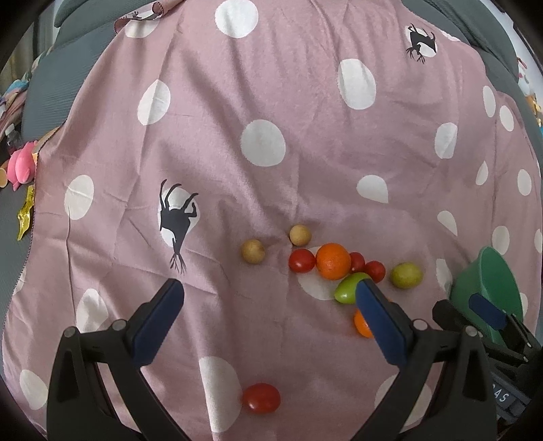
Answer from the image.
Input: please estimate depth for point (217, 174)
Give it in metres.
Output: I'd say 0.243 metres.
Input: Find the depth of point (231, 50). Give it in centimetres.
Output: Its depth is about 20.6 centimetres.
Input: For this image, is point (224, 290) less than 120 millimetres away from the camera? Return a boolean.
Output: False
